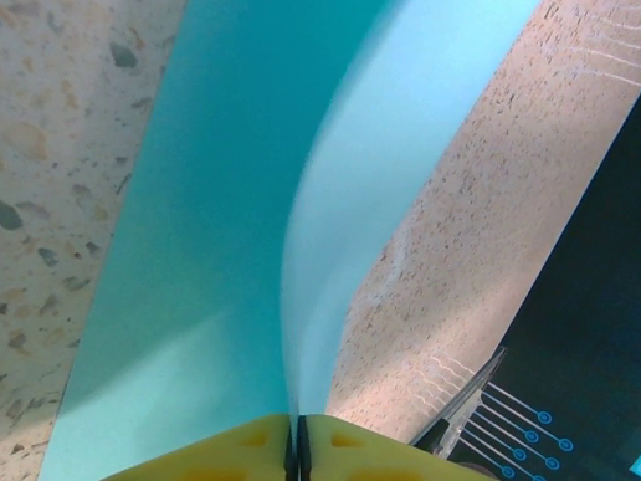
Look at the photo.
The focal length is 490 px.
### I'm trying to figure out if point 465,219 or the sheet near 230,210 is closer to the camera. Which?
The sheet near 230,210.

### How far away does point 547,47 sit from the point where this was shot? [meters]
Around 0.206 m.

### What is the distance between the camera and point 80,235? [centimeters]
Around 7.2 cm.

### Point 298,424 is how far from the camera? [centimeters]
Around 8.1 cm.

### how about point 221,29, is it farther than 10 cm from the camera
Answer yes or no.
No.

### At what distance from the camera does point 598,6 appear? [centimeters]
Around 23.5 cm.

